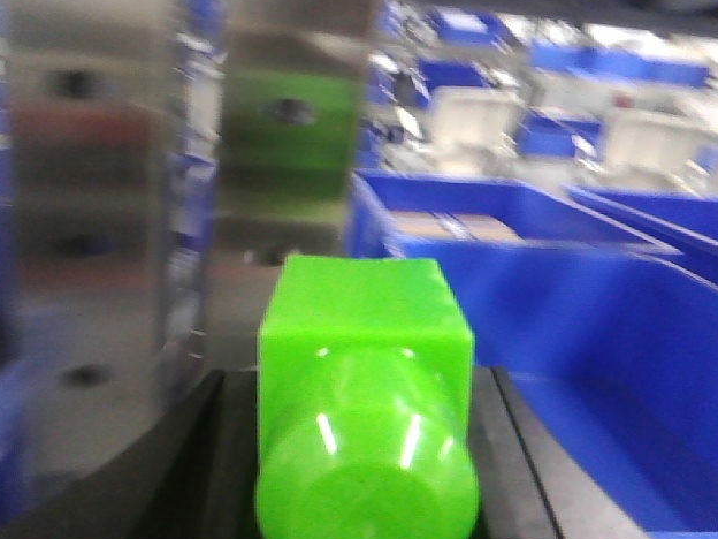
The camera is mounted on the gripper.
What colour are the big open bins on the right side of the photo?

Blue

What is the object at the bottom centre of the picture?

A shiny green block with a rounded front

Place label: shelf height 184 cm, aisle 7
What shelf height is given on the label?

The label gives a shelf height of 184 cm.

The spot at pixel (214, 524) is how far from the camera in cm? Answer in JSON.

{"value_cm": 8.2}

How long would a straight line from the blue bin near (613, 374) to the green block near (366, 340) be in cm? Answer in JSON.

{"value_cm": 65.3}

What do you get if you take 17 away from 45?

28

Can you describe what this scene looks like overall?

A bright, shiny object is close to the camera at the bottom of the view, with dark parts on either side of it. Behind it are open bins on the right and blurry metal surfaces on the left. More bins and assorted items fill the out-of-focus background.

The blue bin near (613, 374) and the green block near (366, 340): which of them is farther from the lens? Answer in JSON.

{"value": "blue bin"}

